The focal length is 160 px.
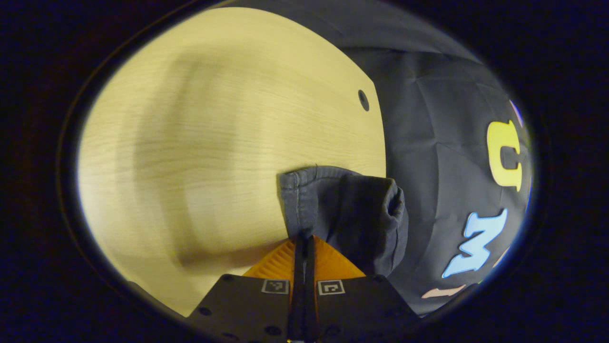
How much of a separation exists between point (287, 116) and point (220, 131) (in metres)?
0.070

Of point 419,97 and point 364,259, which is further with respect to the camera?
point 419,97

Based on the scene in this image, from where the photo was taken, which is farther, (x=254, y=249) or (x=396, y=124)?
(x=396, y=124)

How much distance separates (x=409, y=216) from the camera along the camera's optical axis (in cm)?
51.0

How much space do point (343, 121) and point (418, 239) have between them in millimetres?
657

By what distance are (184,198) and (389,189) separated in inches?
6.94

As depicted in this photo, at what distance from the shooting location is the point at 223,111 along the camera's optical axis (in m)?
0.093

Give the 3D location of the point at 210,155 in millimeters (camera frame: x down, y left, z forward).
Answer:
(-15, 64, 89)

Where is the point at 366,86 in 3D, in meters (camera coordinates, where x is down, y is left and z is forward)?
(-0.286, -0.181, 0.346)

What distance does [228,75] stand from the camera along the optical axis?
0.296 ft

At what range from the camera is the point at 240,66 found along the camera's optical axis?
0.317 feet

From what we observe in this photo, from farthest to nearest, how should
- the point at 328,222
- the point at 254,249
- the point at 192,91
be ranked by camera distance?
the point at 328,222, the point at 254,249, the point at 192,91

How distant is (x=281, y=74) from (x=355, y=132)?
0.173 meters

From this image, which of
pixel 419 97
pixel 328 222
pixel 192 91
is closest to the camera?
pixel 192 91

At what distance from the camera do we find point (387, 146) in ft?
1.913

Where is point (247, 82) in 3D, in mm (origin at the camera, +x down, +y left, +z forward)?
(-92, 50, 104)

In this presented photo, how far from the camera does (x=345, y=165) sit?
224mm

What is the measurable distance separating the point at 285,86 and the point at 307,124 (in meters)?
0.054

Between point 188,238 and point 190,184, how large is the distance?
0.045 metres

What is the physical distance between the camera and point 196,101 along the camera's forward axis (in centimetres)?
7.6

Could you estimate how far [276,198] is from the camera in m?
0.132

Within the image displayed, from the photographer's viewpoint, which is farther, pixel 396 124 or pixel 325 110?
pixel 396 124

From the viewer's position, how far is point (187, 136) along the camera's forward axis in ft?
0.249
